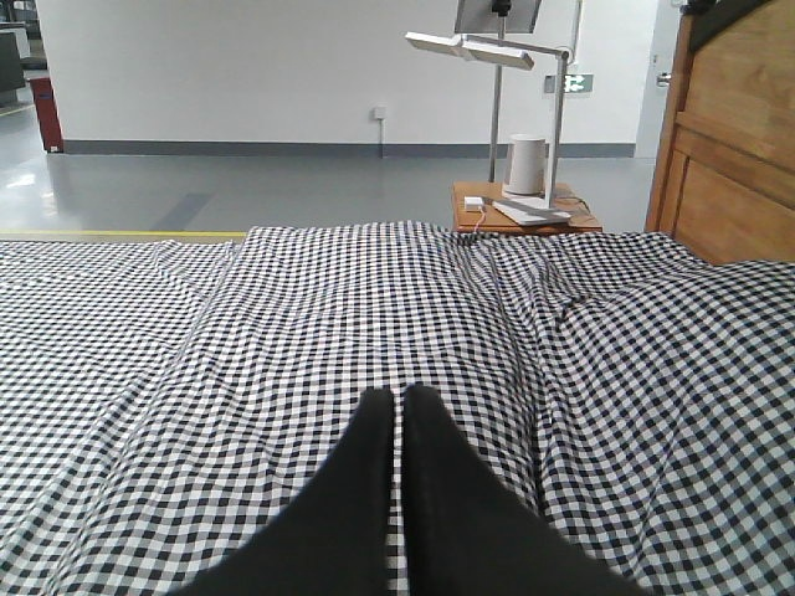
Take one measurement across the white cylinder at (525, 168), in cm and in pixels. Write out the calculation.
Physical size ≈ 18.3 cm
Endpoints: (524, 195), (528, 136)
Apparent size = √((528 - 524)² + (195 - 136)²) = 59 px
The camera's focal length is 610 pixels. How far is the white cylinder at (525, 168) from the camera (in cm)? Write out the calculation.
Distance from the camera = focal length · physical size / apparent size = 610 · 18.3 / 59 = 189.2 cm
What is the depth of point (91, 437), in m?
0.836
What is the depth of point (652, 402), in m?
0.779
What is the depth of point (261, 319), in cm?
102.6
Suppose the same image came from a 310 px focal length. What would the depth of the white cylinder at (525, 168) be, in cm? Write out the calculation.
Distance from the camera = focal length · physical size / apparent size = 310 · 18.3 / 59 = 96.2 cm
